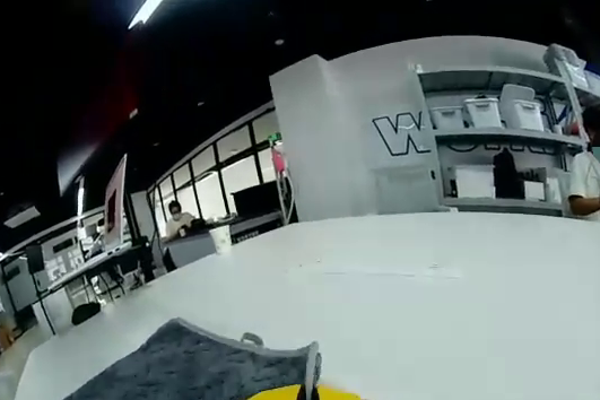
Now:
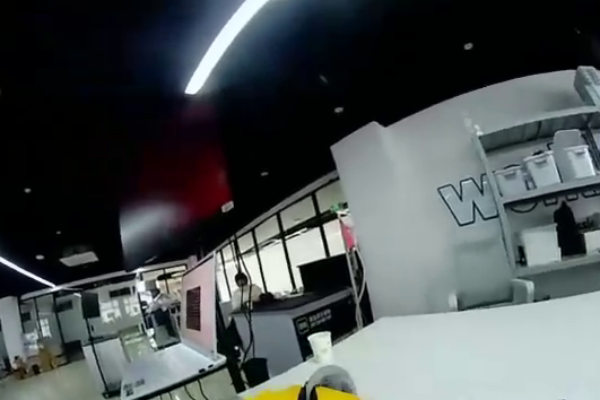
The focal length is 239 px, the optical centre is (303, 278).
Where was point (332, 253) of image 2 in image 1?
[265, 181]
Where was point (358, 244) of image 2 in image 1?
[289, 168]
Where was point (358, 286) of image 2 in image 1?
[287, 208]
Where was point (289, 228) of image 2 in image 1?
[225, 160]
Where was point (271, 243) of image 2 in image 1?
[208, 175]
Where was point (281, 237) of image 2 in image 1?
[218, 169]
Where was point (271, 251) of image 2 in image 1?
[207, 183]
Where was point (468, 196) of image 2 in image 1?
[403, 129]
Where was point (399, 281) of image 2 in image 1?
[328, 205]
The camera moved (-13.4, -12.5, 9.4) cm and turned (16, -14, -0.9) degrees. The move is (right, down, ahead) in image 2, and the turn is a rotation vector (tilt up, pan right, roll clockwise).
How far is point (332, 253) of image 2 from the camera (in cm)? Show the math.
Same point in image 1: (265, 181)
Lens distortion: too large to triangulate
Depth ≈ 395.3 cm
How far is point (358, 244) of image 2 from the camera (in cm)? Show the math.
Same point in image 1: (289, 168)
Lens distortion: too large to triangulate
Depth ≈ 276.7 cm
